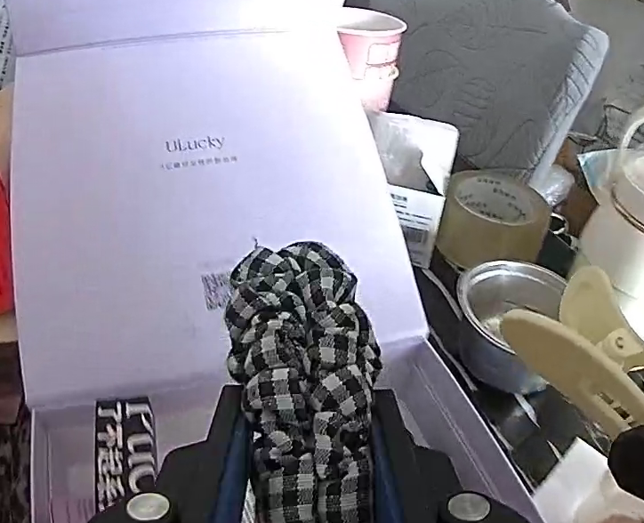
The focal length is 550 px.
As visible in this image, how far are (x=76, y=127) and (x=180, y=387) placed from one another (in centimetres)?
16.2

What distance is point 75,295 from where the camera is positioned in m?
0.261

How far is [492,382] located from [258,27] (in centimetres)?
28.2

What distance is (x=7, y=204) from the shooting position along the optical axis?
0.270m

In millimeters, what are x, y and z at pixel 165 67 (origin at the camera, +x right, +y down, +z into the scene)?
(-98, -122, 318)

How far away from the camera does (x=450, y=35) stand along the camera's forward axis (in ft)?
2.301

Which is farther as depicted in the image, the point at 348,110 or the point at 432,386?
the point at 348,110

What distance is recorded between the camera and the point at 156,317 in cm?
27.0

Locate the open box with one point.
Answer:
(216,212)

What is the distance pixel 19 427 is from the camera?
0.957ft

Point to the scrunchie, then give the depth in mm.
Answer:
[305, 372], 110 mm

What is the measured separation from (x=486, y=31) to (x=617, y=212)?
0.426 m

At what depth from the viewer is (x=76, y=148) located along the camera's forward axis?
0.286 m

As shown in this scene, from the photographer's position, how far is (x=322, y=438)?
0.102m

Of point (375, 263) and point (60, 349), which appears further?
point (375, 263)

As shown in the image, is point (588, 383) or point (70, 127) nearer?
point (588, 383)

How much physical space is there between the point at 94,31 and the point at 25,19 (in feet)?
0.154

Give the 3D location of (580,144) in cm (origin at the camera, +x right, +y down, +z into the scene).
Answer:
(93.6, -42.0, 178.8)

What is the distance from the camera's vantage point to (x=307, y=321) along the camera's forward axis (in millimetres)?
118
